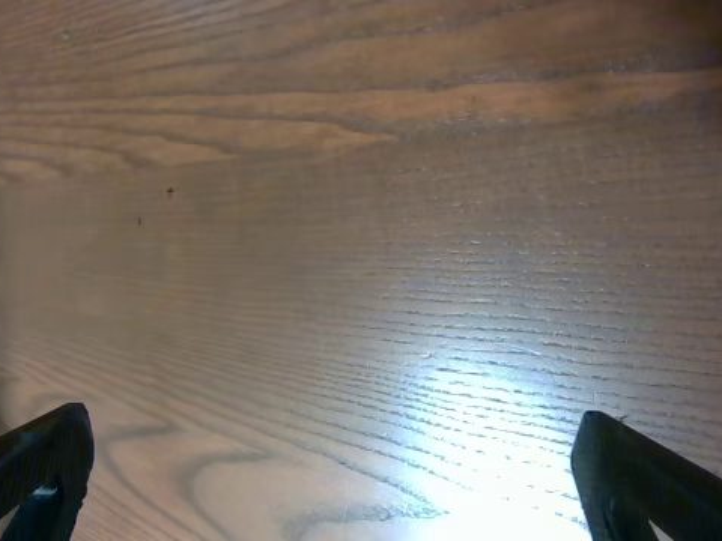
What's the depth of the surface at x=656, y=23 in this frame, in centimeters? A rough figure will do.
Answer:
18cm
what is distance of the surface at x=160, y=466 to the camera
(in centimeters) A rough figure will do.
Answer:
35cm
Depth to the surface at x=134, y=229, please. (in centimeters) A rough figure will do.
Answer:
33cm
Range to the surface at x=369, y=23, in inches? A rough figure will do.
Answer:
9in
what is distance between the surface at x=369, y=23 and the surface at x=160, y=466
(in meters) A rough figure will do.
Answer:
0.32m
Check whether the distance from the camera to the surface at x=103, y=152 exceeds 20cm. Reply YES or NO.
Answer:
YES
